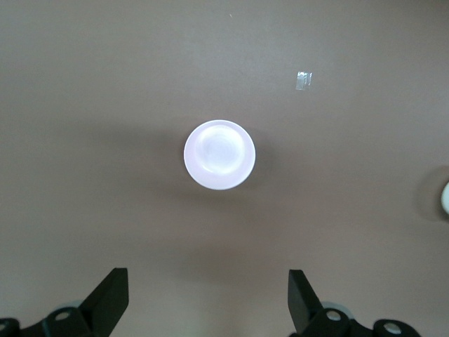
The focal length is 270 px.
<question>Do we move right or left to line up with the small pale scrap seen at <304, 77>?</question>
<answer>I'm going with right.</answer>
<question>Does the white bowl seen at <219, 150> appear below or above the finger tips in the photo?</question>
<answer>In the photo, the white bowl seen at <219, 150> is above the finger tips.</answer>
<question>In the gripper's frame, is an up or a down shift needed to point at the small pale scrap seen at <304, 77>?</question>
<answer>It's up in the gripper's frame.</answer>
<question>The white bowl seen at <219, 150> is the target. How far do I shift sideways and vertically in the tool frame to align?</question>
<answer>Go 0.004 m left and 0.071 m up.</answer>
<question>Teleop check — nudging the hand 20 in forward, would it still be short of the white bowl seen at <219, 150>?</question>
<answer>nope</answer>
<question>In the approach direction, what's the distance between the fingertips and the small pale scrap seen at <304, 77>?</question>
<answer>0.325 m.</answer>
